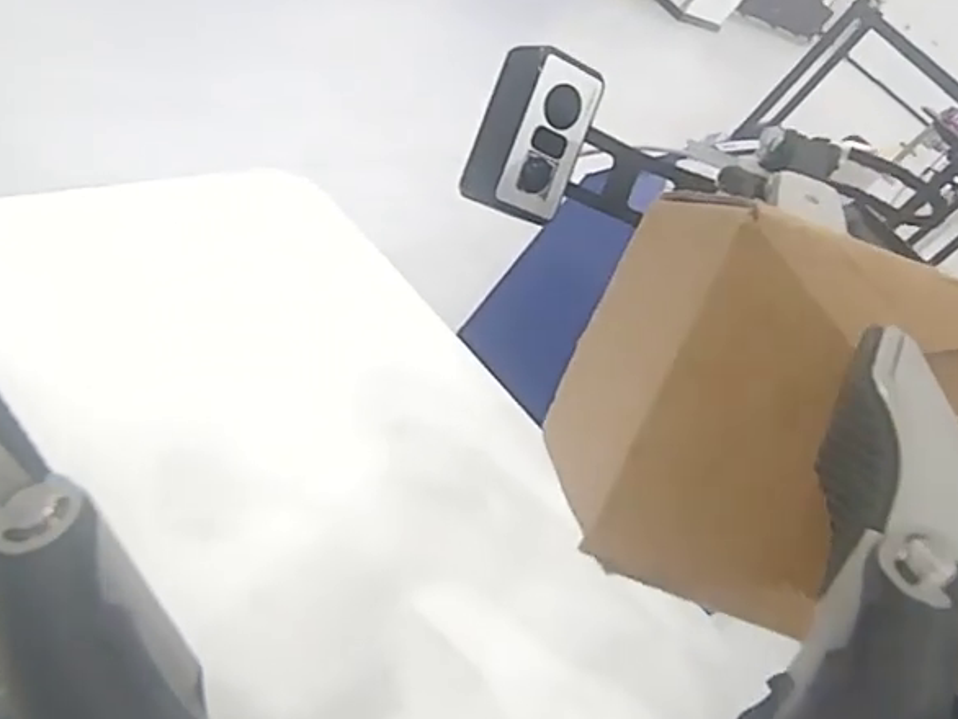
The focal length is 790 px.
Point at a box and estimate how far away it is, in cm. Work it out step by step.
Position in the image: (718, 345)
Edges: (724, 611), (873, 247)
Size in the image = √((873 − 724)² + (611 − 247)²) = 393 px
True size ≈ 8.0 cm
Distance = focal length × true size / size in the image = 790 × 8.0 / 393 = 16.1 cm
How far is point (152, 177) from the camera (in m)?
1.748
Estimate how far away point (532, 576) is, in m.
0.567
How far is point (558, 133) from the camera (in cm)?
31.8
